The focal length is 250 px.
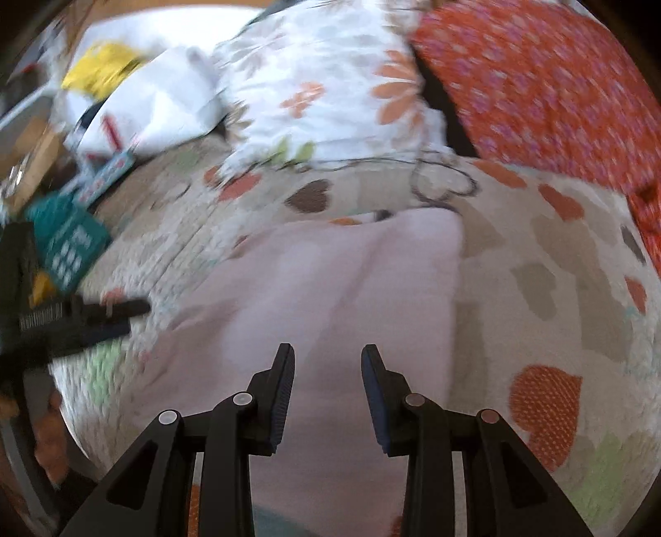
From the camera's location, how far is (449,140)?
0.378m

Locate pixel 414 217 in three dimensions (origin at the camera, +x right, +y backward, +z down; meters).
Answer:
(0.081, -0.224, -0.063)

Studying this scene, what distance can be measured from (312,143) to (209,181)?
23.4cm

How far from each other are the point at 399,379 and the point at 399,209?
0.246 m

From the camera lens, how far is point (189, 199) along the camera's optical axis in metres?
0.425

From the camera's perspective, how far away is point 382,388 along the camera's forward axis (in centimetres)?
8.2

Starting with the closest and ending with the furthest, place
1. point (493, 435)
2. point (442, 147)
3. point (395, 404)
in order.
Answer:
point (493, 435) → point (395, 404) → point (442, 147)

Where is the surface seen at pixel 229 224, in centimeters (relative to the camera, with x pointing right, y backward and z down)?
(-14.3, -34.3, -8.6)

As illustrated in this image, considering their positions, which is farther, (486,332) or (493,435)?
(486,332)

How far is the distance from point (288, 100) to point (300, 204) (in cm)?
21.4

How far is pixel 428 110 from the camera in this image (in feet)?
1.101

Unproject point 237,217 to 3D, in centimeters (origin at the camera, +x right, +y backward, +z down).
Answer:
(-13.4, -35.1, -9.9)

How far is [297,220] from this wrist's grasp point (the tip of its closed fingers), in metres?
0.225

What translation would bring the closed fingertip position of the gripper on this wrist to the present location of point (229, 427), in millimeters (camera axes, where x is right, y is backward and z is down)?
(-30, 68, 5)

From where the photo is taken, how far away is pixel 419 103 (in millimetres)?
323

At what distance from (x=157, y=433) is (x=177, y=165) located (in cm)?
72.6

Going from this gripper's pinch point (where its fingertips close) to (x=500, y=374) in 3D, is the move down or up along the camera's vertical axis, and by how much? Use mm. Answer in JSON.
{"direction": "down", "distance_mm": 28}

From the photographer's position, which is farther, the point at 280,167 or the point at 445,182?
the point at 280,167

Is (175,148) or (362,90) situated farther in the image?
(175,148)

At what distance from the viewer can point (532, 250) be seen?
0.208 metres

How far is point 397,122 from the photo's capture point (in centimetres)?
33.0

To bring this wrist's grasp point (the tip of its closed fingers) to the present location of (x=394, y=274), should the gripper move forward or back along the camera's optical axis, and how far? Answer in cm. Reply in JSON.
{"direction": "forward", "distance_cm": 5.5}

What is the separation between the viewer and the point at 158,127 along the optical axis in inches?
18.66

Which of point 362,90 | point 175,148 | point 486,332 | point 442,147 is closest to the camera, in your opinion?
point 486,332

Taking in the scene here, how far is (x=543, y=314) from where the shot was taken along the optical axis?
16.3 cm

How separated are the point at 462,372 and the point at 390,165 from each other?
0.321m

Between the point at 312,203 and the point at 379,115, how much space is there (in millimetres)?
182
